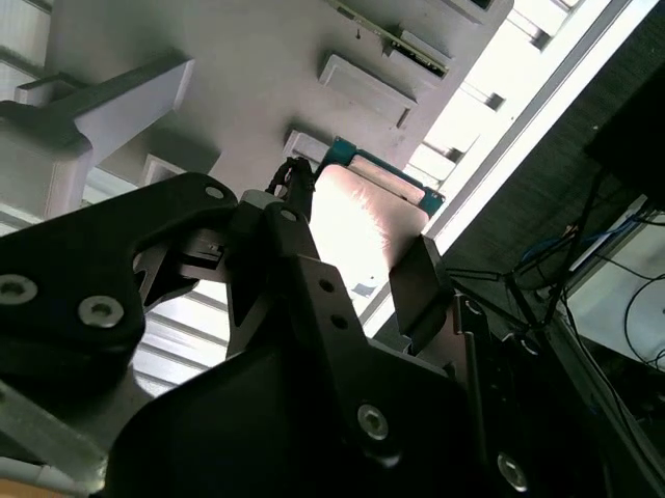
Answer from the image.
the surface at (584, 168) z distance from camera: 115.4 cm
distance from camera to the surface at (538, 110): 25.3 cm
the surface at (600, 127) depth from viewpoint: 108.8 cm
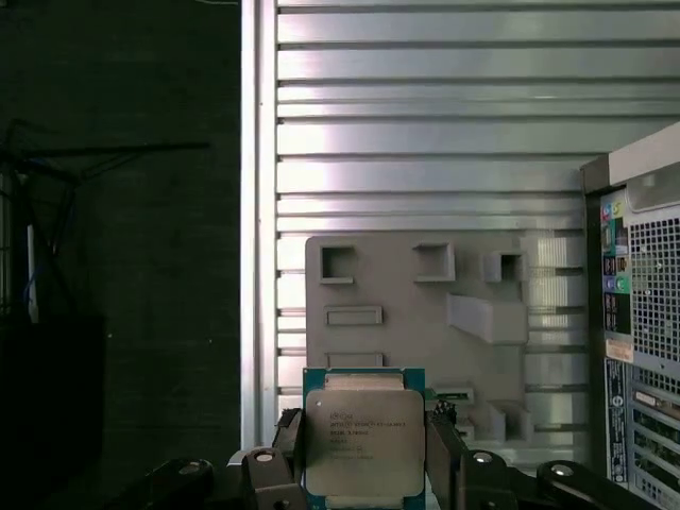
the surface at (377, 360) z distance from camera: 41.1 cm
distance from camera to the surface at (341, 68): 43.7 cm
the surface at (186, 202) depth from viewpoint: 126.0 cm
